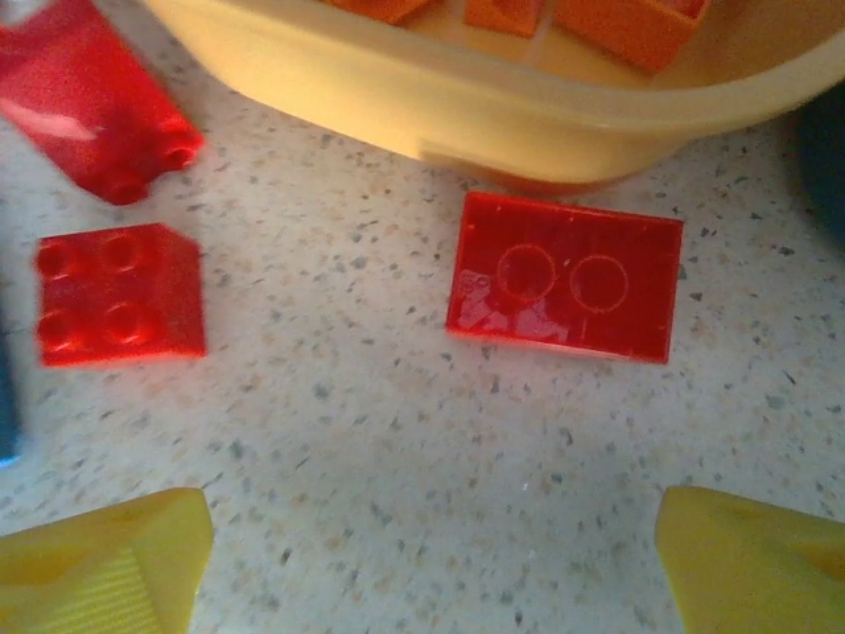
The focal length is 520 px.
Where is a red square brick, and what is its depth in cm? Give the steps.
Location: (118, 293)
Opposite edges: (113, 229), (122, 361)
Size in the image = √((122 − 113)² + (361 − 229)²) = 132 px
Physical size ≈ 3.0 cm
Depth = focal length × physical size ÷ size in the image = 520 × 3.0 ÷ 132 = 11.8 cm
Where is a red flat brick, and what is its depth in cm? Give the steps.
Location: (564, 293)
Opposite edges: (456, 262), (674, 292)
Size in the image = √((674 − 456)² + (292 − 262)²) = 220 px
Physical size ≈ 4.7 cm
Depth = focal length × physical size ÷ size in the image = 520 × 4.7 ÷ 220 = 11.1 cm
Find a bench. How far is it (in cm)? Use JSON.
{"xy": [396, 437], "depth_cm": 13.2}
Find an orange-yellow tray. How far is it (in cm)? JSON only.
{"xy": [462, 112], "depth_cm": 8.5}
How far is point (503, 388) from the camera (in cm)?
13.2
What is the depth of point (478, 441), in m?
0.13
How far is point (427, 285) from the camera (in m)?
0.14
